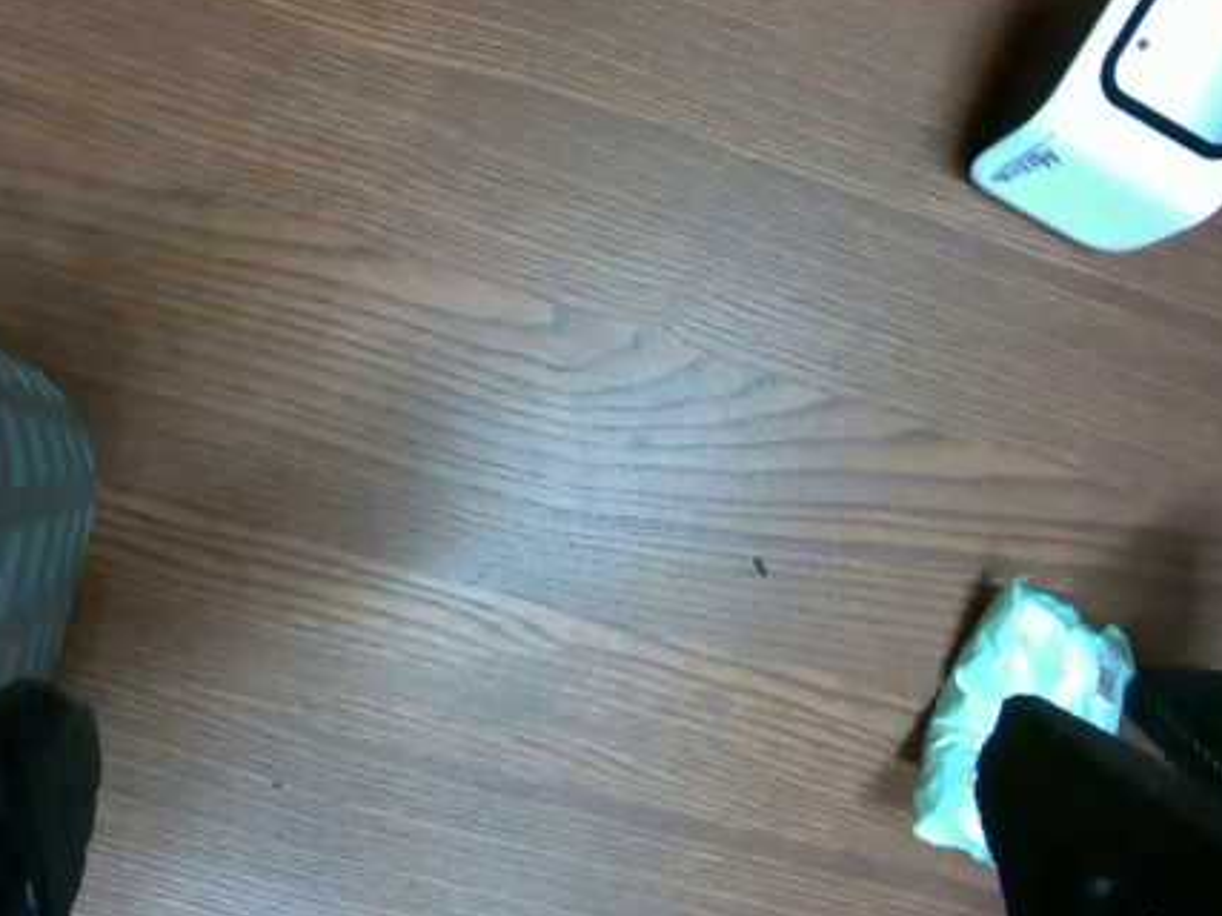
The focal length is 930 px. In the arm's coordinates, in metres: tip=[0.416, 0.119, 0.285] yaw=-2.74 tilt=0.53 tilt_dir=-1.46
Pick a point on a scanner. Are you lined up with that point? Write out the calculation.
Scanner: pixel (1180, 58)
Going straight down, the gripper lands at: (405, 524)
Error right in the picture ≈ 0.294 m
Error up in the picture ≈ 0.187 m
Picture right, in the arm's axes = (cos(yaw), sin(yaw)) = (cos(-2.74), sin(-2.74)) = (-0.920, -0.391)
Picture up, in the arm's axes = (-sin(yaw), cos(yaw)) = (0.391, -0.920)
Move = error right × picture right + error up × picture up = 0.294 × (-0.920, -0.391) + 0.187 × (0.391, -0.920) = (-0.197, -0.287) m
Goal = tip + move = (0.416, 0.119) + (-0.197, -0.287) = (0.219, -0.168) m
Length of the move = √((-0.197)² + (-0.287)²) = 0.348 m
Lined up (within 0.02 m)? 0.348 ≥ 0.02, so no
